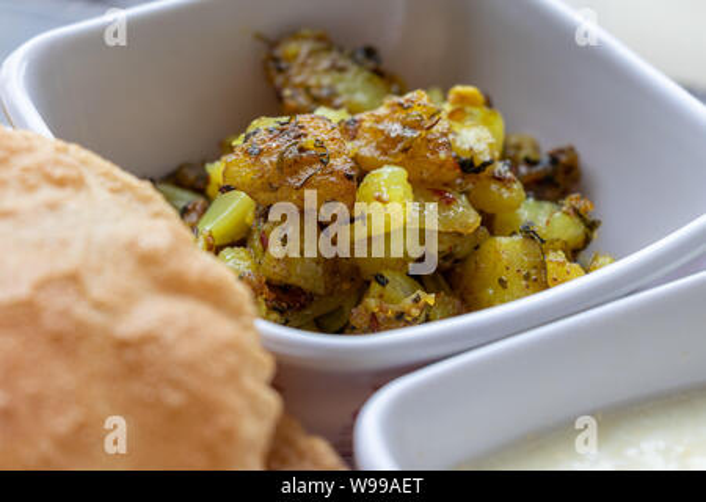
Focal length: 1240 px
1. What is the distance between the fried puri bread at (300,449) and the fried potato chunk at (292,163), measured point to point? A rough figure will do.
6 centimeters.
